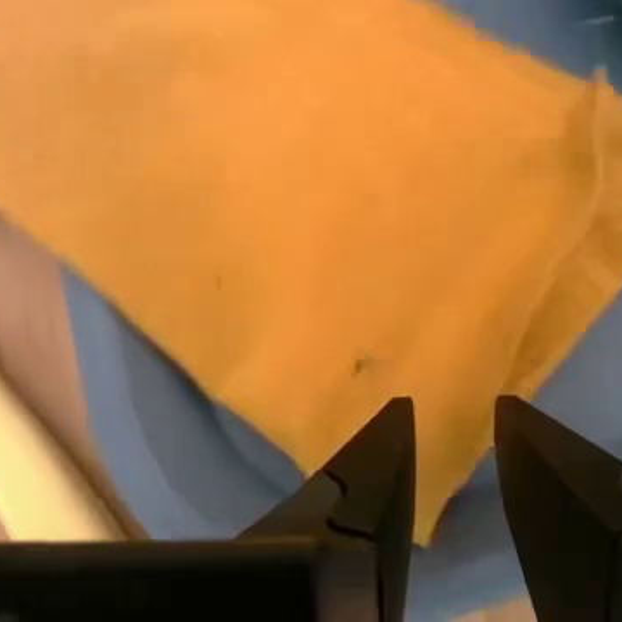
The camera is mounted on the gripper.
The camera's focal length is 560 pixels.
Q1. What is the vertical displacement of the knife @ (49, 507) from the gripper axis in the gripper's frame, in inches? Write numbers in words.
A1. Down one inch

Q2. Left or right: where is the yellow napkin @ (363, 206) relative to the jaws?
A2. Left

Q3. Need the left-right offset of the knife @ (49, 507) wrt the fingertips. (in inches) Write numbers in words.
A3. Left four inches

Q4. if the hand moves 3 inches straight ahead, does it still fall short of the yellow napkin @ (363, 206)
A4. No

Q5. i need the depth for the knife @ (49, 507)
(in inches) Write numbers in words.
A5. Five inches

